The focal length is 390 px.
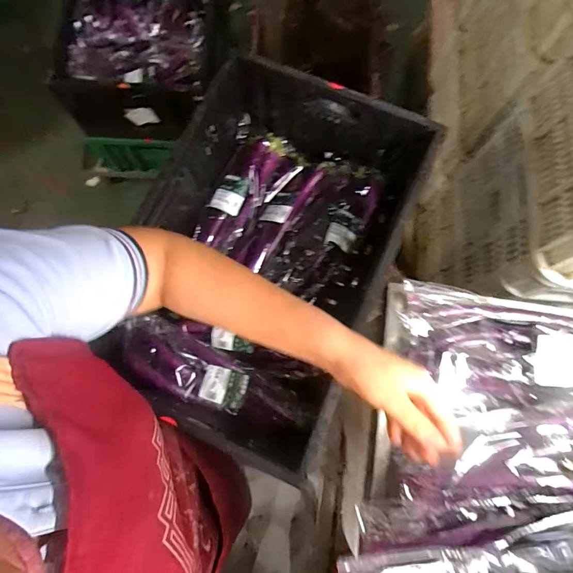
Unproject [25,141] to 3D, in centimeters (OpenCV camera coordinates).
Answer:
(-98.5, -54.7, 146.3)

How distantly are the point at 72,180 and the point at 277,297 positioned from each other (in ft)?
4.751

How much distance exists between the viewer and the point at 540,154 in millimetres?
708

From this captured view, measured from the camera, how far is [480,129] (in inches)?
38.57

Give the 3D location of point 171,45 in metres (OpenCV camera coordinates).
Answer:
(-0.326, -0.683, 1.101)

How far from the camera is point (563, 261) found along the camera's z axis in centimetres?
62.4

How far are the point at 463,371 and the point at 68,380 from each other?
414 mm

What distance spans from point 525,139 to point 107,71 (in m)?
1.097

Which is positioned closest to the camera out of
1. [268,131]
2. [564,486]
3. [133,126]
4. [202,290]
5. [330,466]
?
[202,290]

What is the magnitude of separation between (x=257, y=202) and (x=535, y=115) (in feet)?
1.811

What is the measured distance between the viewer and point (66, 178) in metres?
1.487

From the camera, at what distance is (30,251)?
0.867 feet

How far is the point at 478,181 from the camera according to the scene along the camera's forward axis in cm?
95.9

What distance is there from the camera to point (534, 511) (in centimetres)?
40.4

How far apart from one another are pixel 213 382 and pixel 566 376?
0.510m

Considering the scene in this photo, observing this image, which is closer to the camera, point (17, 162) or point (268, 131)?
point (268, 131)

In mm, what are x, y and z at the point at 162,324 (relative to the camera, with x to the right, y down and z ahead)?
(-225, 69, 706)

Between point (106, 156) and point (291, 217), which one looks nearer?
point (291, 217)

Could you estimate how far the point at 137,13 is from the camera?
42.94 inches

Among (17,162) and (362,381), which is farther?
(17,162)

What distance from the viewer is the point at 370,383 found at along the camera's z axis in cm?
33.2

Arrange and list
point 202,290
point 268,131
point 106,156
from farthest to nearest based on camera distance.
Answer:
point 106,156 > point 268,131 > point 202,290

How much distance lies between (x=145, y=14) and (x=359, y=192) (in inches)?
33.32
